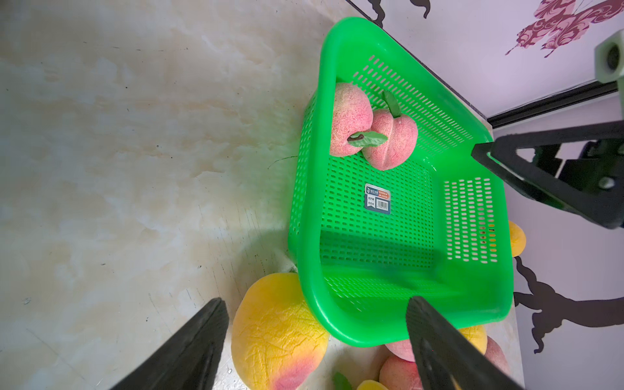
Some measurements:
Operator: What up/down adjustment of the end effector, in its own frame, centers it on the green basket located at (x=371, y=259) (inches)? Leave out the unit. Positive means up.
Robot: -4.9
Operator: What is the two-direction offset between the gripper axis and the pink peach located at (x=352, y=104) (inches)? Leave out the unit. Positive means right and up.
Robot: (1.5, 2.3)
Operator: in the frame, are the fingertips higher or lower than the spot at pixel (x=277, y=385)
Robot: higher
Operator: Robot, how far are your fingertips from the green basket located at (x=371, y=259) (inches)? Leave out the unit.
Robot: 8.6
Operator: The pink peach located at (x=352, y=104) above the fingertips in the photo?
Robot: yes
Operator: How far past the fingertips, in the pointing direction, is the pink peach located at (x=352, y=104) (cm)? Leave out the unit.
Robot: 16.5
